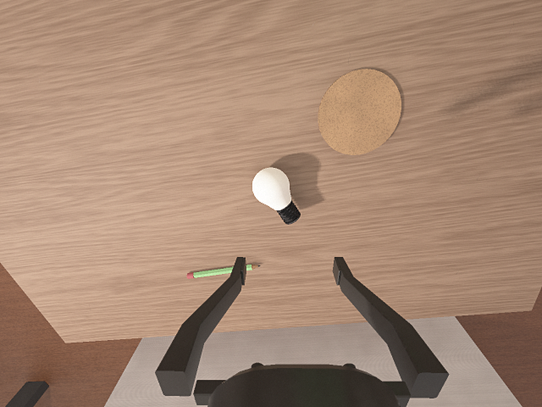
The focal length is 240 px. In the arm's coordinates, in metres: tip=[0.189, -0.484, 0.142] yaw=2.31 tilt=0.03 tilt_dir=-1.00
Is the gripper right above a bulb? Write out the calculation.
Bulb: pixel (275, 193)
Spot straight below the gripper: (286, 190)
Error right in the image ≈ -0.013 m
Error up in the image ≈ 0.000 m
Image right, in the arm's axes = (cos(yaw), sin(yaw)) = (cos(2.31), sin(2.31)) = (-0.674, 0.739)
Image up, in the arm's axes = (-sin(yaw), cos(yaw)) = (-0.739, -0.674)
Move = error right × image right + error up × image up = -0.013 × (-0.674, 0.739) + 0.000 × (-0.739, -0.674) = (0.009, -0.010) m
New position = tip + move = (0.189, -0.484) + (0.009, -0.010) = (0.198, -0.494) m
Distance to move = √(0.009² + (-0.010)²) = 0.013 m
Lined up (within 0.02 m)? 0.013 < 0.02, so yes
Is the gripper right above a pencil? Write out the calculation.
Pencil: pixel (217, 271)
Spot straight below the gripper: (286, 190)
Error right in the image ≈ -0.111 m
Error up in the image ≈ -0.157 m
Image right, in the arm's axes = (cos(yaw), sin(yaw)) = (cos(2.31), sin(2.31)) = (-0.674, 0.739)
Image up, in the arm's axes = (-sin(yaw), cos(yaw)) = (-0.739, -0.674)
Move = error right × image right + error up × image up = -0.111 × (-0.674, 0.739) + (-0.157) × (-0.739, -0.674) = (0.191, 0.024) m
New position = tip + move = (0.189, -0.484) + (0.191, 0.024) = (0.380, -0.460) m
Distance to move = √(0.191² + 0.024²) = 0.193 m
Lined up (within 0.02 m)? 0.193 ≥ 0.02, so no
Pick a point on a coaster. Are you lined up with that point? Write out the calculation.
Coaster: pixel (359, 112)
Spot straight below the gripper: (286, 190)
Error right in the image ≈ 0.086 m
Error up in the image ≈ 0.087 m
Image right, in the arm's axes = (cos(yaw), sin(yaw)) = (cos(2.31), sin(2.31)) = (-0.674, 0.739)
Image up, in the arm's axes = (-sin(yaw), cos(yaw)) = (-0.739, -0.674)
Move = error right × image right + error up × image up = 0.086 × (-0.674, 0.739) + 0.087 × (-0.739, -0.674) = (-0.122, 0.005) m
New position = tip + move = (0.189, -0.484) + (-0.122, 0.005) = (0.067, -0.479) m
Distance to move = √((-0.122)² + 0.005²) = 0.122 m
Lined up (within 0.02 m)? 0.122 ≥ 0.02, so no
